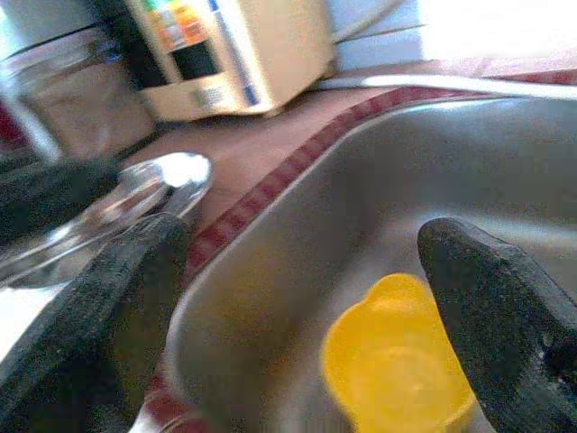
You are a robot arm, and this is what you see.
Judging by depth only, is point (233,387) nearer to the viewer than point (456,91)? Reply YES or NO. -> YES
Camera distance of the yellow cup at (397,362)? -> 0.280 m
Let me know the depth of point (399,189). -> 0.372 m
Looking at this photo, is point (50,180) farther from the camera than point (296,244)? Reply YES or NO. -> NO
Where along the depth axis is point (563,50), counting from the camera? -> 0.303 m
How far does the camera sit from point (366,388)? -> 0.268 m
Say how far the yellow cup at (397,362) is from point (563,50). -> 0.295 m
